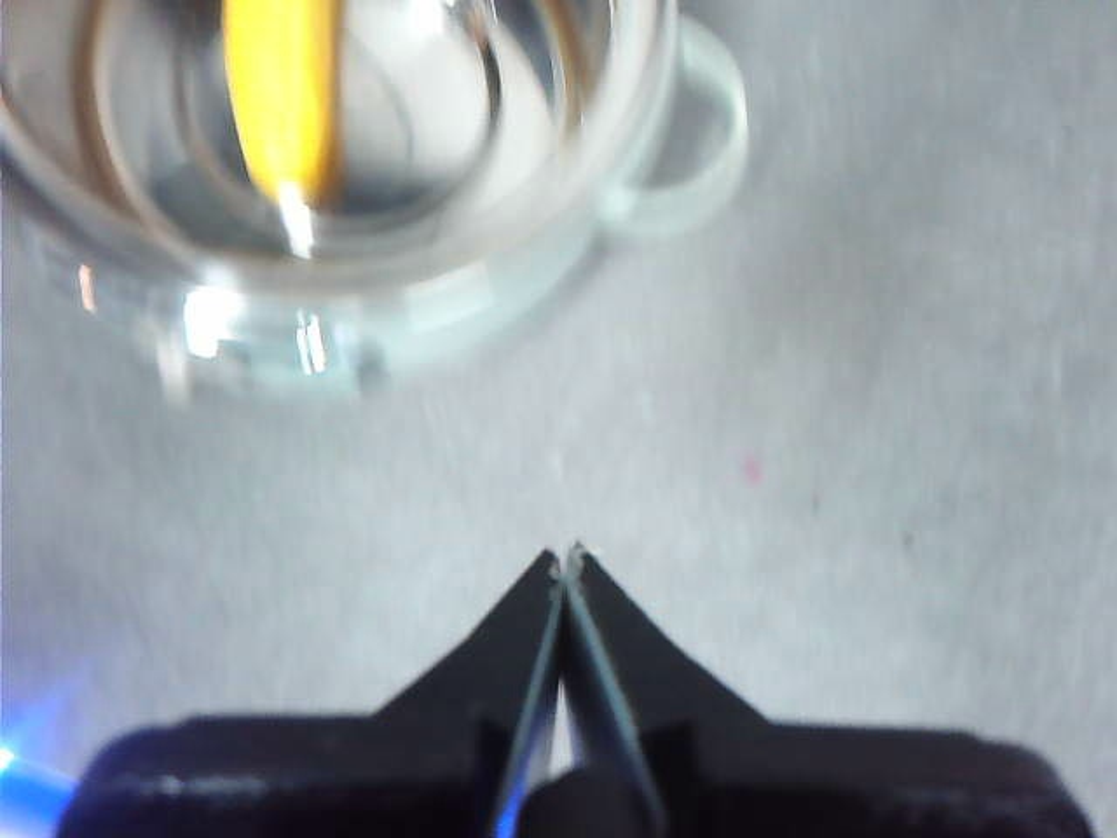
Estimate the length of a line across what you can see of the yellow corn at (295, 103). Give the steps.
Real span ~ 3.7 cm
Opposite edges: (232, 103), (335, 103)
Span in the image = 335 - 232 = 103 px
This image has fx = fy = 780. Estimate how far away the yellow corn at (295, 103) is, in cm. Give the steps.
Depth = focal length * real span / span in the image = 780 * 3.7 / 103 = 28.0 cm
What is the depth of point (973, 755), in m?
0.057
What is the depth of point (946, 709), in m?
0.399
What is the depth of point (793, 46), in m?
0.414
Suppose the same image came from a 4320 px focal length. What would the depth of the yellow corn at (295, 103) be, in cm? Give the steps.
Depth = focal length * real span / span in the image = 4320 * 3.7 / 103 = 155.2 cm
